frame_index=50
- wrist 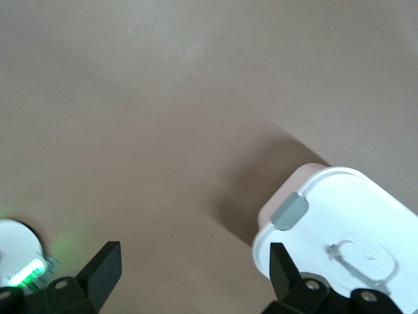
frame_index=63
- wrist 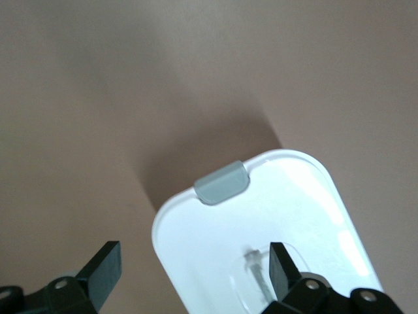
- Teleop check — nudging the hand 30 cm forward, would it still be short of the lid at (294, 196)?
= no
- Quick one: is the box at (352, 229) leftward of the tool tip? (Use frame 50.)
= no
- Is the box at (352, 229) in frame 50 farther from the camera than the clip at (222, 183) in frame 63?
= yes
